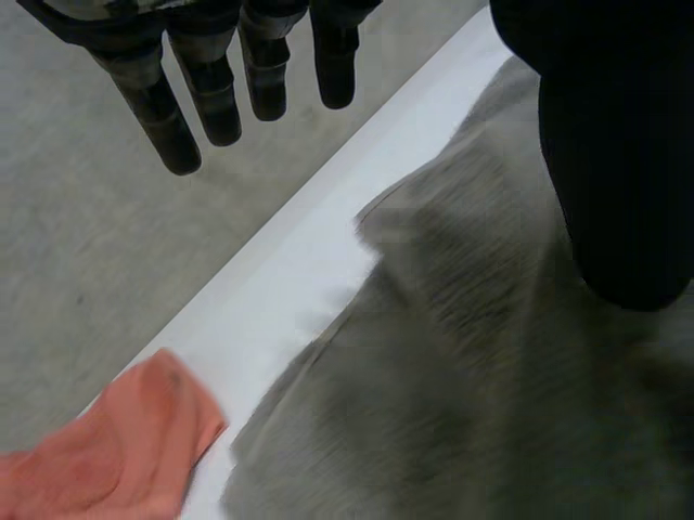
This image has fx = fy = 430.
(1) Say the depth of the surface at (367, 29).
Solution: Its depth is about 71.9 centimeters.
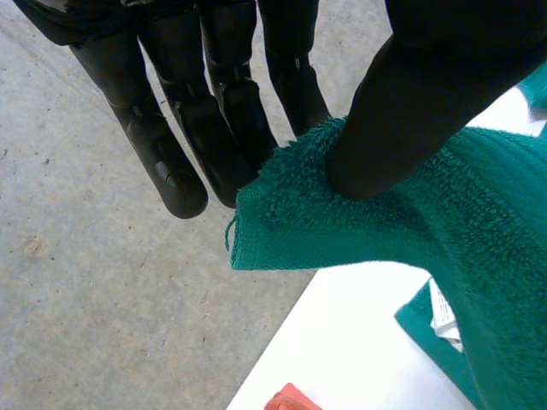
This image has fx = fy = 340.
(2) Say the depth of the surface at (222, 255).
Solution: Its depth is about 60.5 centimeters.
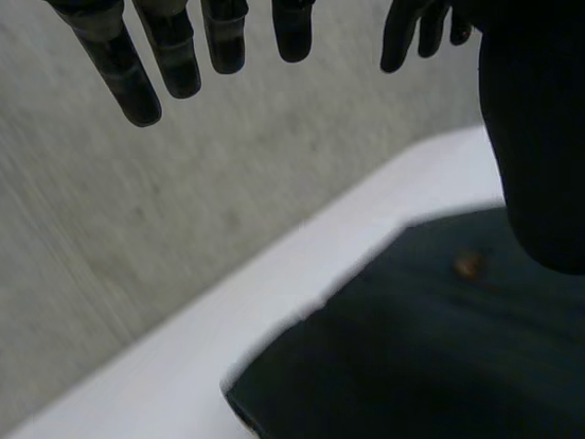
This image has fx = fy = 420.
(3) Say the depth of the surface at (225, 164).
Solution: Its depth is about 64.6 centimeters.
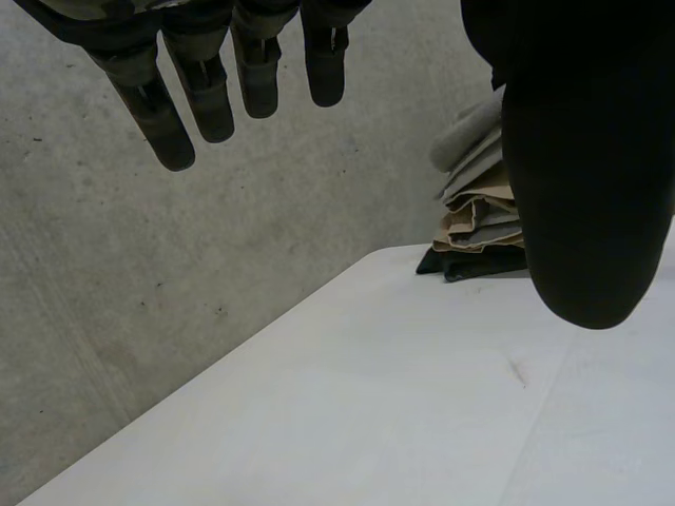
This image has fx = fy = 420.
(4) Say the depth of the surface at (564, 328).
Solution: Its depth is about 45.4 centimeters.
